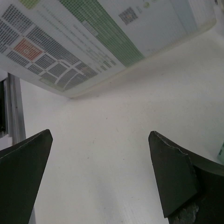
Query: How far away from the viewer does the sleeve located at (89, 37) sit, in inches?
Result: It's about 10.7 inches away.
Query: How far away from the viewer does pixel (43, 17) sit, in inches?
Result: It's about 9.5 inches away.
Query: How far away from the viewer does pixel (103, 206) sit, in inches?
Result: It's about 11.9 inches away.
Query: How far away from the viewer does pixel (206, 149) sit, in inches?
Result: It's about 11.5 inches away.
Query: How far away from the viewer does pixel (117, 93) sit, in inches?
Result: It's about 16.1 inches away.
